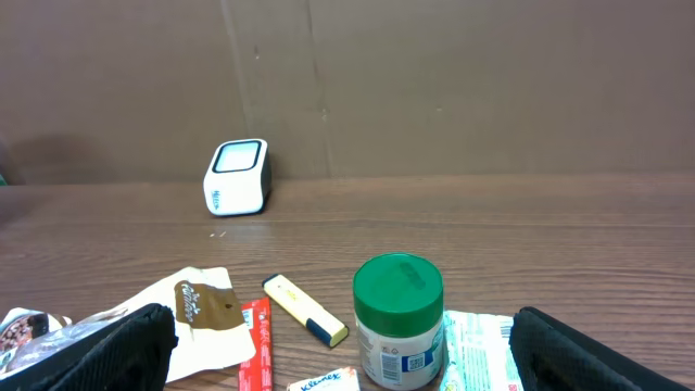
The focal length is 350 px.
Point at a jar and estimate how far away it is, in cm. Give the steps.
Position in the image: (396, 282)
Endpoints: (356, 321), (441, 321)
Apparent size = 441 - 356 = 85 px
Physical size ≈ 5.8 cm
Depth = focal length × physical size / apparent size = 350 × 5.8 / 85 = 23.9 cm
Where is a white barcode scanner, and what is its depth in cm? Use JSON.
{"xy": [237, 177], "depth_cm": 53.2}
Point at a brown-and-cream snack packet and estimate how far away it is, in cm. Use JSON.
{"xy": [197, 292], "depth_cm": 35.3}
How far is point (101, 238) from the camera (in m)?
0.535
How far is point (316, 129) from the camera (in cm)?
62.5
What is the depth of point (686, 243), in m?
0.382
